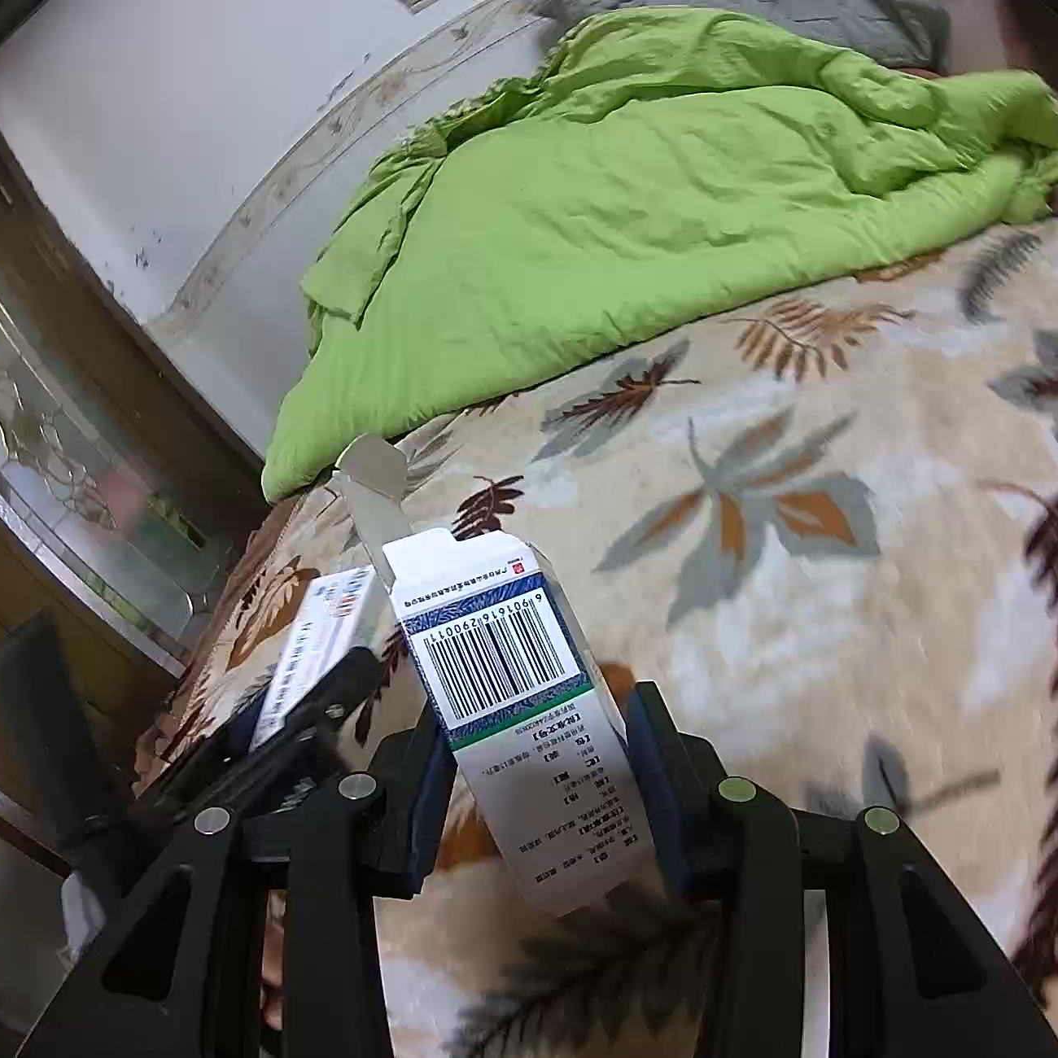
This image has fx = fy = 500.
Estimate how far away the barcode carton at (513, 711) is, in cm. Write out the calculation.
Physical span ≈ 3.5 cm
Edges: (448, 743), (595, 672)
Apparent span = √((595 - 448)² + (743 - 672)²) = 163 px
Depth = focal length · physical span / apparent span = 500 · 3.5 / 163 = 10.7 cm
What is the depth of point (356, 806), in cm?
7.2
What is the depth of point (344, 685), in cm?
17.9
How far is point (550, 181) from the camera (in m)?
0.481
